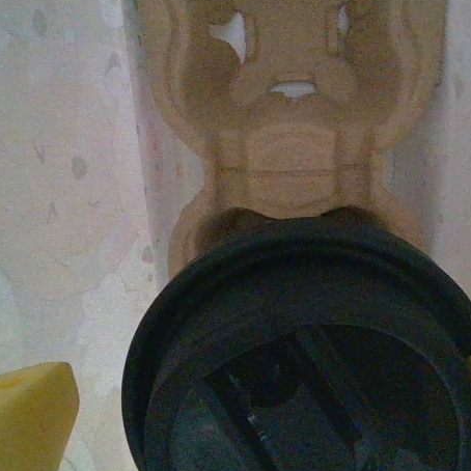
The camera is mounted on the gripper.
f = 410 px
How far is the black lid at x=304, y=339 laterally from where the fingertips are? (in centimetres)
Right 0.7 centimetres
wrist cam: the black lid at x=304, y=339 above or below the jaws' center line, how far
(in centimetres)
Up 1.4 centimetres
